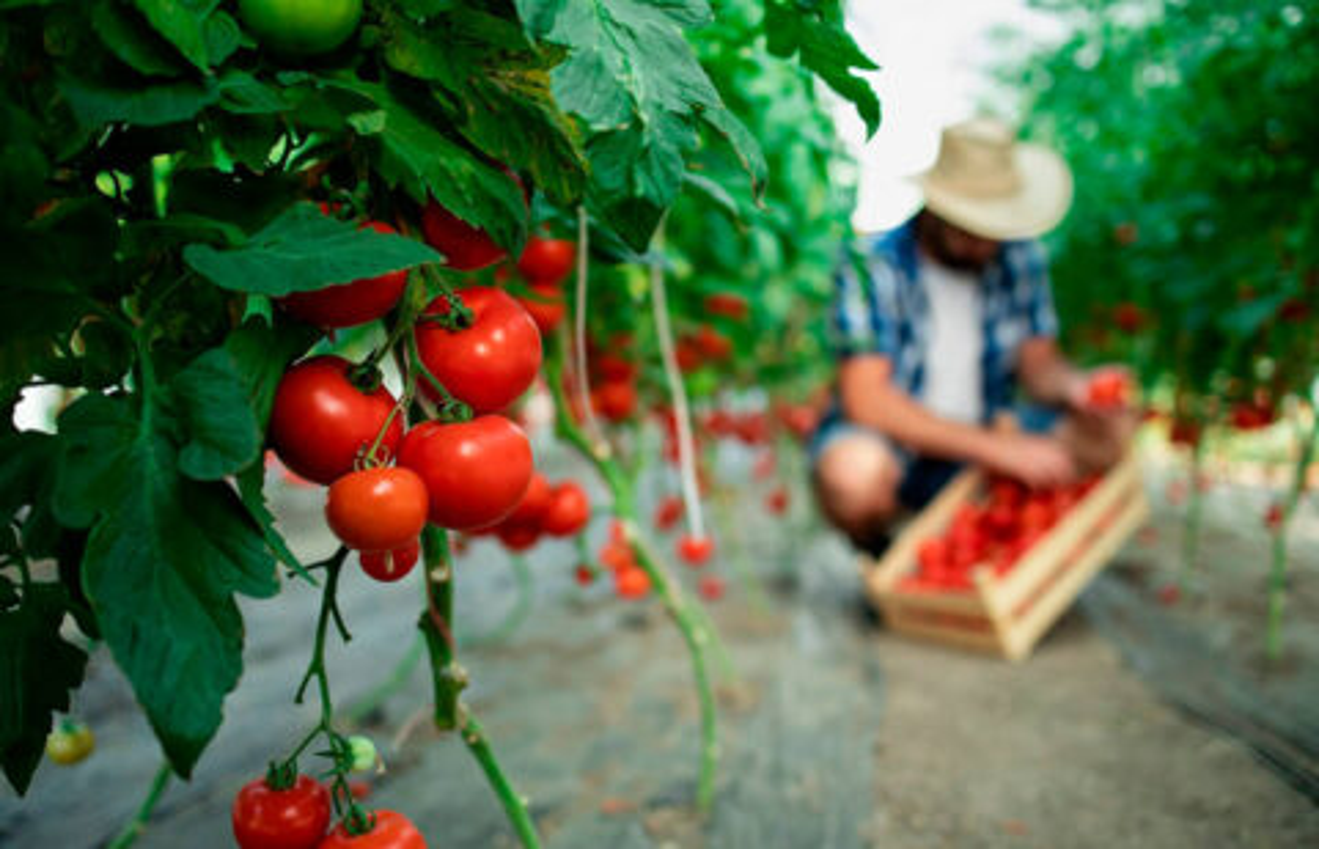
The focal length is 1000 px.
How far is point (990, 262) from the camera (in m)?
2.020
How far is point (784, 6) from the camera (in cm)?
72.2
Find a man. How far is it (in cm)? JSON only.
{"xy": [954, 344], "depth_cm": 204.2}
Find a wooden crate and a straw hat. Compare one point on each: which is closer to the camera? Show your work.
Wooden crate: pixel (1018, 589), depth ≈ 158.3 cm
Straw hat: pixel (996, 182), depth ≈ 192.3 cm
Depths: 158.3 < 192.3
Closer to the camera: wooden crate
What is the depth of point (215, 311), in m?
0.673
